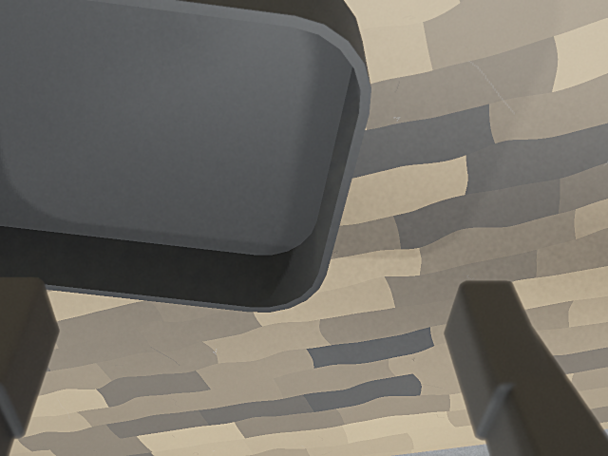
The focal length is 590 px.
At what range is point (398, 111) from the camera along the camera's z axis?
9.70 inches

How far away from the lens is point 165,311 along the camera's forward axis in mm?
331

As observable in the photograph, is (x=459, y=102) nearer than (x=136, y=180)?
Yes

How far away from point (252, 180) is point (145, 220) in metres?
0.059

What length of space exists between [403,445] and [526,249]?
7.79 inches

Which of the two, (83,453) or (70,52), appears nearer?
(70,52)

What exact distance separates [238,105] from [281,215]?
0.201 feet

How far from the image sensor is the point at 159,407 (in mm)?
397

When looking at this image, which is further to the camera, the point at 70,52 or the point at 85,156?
the point at 85,156

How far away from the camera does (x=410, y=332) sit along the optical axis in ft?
1.123

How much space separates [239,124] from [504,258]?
0.152 meters

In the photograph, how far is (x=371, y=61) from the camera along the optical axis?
23.2 cm

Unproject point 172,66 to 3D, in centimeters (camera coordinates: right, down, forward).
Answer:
(-5.2, -6.4, 22.8)

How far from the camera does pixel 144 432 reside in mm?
420

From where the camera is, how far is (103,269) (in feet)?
0.896

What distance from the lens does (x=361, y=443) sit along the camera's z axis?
426 mm

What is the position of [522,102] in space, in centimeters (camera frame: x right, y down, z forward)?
(8.9, -5.1, 24.4)
